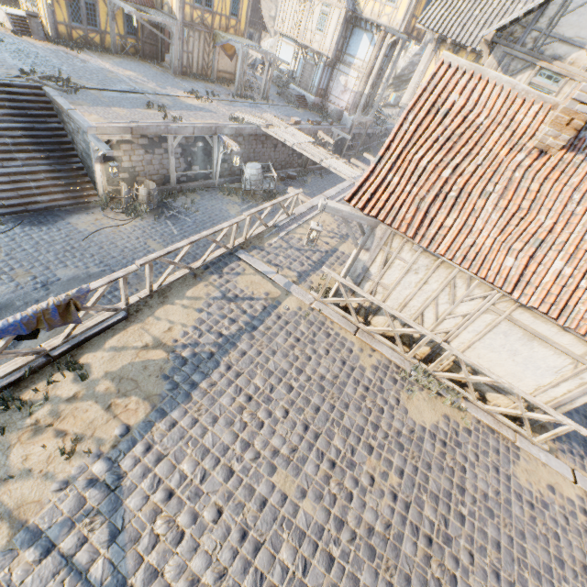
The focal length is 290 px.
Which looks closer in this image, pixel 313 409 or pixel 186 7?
pixel 313 409

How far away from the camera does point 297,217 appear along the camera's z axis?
11648 millimetres

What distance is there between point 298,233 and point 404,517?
865cm

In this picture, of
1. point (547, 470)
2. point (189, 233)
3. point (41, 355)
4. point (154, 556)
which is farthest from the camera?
point (189, 233)

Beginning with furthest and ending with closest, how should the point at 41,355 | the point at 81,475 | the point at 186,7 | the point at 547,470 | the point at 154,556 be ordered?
the point at 186,7 → the point at 547,470 → the point at 41,355 → the point at 81,475 → the point at 154,556

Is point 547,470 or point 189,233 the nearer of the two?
point 547,470

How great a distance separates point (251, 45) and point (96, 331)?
2403 centimetres

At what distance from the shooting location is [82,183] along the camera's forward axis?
1353cm

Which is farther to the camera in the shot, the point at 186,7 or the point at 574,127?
the point at 186,7

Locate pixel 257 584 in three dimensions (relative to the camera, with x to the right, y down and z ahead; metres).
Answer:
(-0.50, 4.05, 4.08)

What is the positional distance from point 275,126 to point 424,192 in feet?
51.8

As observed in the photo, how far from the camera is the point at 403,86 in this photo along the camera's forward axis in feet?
167

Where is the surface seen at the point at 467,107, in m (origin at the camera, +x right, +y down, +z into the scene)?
(4.03, -4.30, 6.80)

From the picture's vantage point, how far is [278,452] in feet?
17.6

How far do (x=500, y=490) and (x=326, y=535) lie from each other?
161 inches

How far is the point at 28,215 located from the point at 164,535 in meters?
13.6

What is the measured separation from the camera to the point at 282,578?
4.20m

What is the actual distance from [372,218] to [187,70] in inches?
898

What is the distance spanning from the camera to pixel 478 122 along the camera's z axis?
263 inches

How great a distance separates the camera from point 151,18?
18.1 meters

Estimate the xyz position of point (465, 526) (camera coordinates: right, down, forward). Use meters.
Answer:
(3.20, 4.33, 5.46)

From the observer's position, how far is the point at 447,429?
269 inches

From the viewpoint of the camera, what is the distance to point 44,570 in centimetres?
360
